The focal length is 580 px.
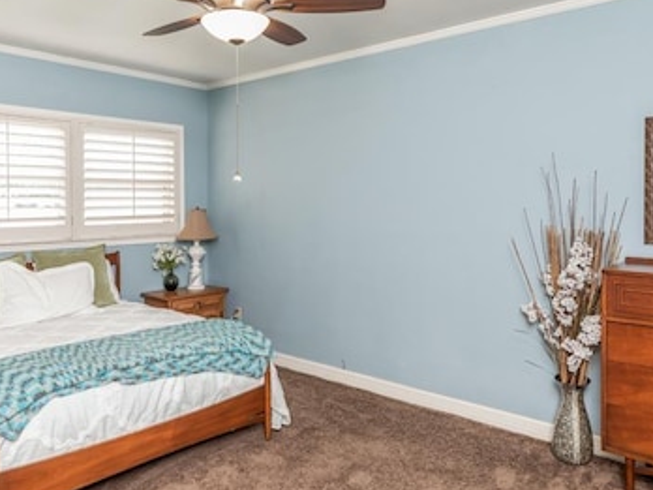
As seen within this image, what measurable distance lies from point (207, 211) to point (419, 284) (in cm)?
253

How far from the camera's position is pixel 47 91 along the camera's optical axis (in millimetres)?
4537

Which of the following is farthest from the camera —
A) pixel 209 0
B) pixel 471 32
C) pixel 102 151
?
pixel 102 151

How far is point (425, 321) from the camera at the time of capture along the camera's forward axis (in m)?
4.00

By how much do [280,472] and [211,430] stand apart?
0.49 metres

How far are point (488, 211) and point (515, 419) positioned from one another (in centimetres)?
130

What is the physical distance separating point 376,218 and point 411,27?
1.36 m

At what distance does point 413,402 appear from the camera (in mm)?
4083

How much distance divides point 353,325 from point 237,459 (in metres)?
1.51

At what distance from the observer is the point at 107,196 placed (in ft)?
16.3

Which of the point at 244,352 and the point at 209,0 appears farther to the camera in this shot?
the point at 244,352

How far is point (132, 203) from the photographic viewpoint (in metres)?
5.14

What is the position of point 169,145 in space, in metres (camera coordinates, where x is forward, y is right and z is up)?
(5.39, -1.44, 0.93)

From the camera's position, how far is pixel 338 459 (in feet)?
10.7

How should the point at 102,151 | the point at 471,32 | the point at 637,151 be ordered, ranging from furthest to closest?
1. the point at 102,151
2. the point at 471,32
3. the point at 637,151

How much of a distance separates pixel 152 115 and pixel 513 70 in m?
3.23

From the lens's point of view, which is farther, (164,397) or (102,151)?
(102,151)

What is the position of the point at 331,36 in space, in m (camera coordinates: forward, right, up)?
(3.92, 0.04, 1.44)

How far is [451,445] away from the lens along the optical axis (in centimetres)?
339

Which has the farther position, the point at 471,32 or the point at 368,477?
the point at 471,32

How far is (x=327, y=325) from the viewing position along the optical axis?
4676 millimetres

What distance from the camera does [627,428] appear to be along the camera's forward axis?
2.67 metres

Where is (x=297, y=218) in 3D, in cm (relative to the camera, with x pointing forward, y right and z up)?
(485, -24, 23)
